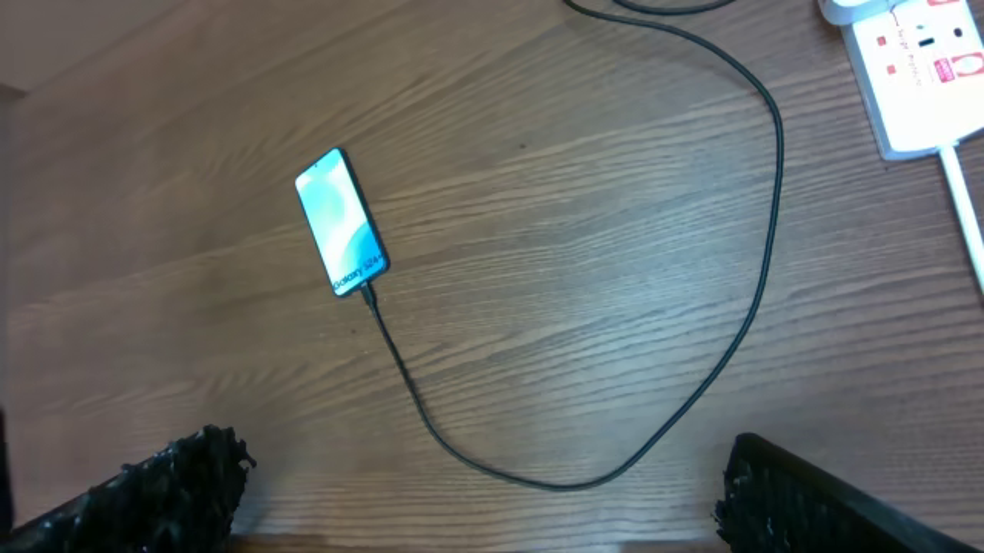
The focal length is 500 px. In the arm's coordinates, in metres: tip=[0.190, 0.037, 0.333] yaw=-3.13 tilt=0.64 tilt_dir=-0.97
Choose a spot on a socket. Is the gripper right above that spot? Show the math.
Socket: pixel (920, 62)
Going straight down, the gripper lands at: (649, 352)
Gap right in the image ≈ 0.182 m
Gap up in the image ≈ 0.202 m
Image right, in the arm's axes = (cos(yaw), sin(yaw)) = (cos(-3.13), sin(-3.13)) = (-1.000, -0.012)
Image up, in the arm's axes = (-sin(yaw), cos(yaw)) = (0.012, -1.000)
Move = gap right × image right + gap up × image up = 0.182 × (-1.000, -0.012) + 0.202 × (0.012, -1.000) = (-0.180, -0.204) m
Target = tip + move = (0.190, 0.037) + (-0.180, -0.204) = (0.010, -0.167) m
Distance to move = √((-0.180)² + (-0.204)²) = 0.272 m
Lined up (within 0.02 m)? 0.272 ≥ 0.02, so no
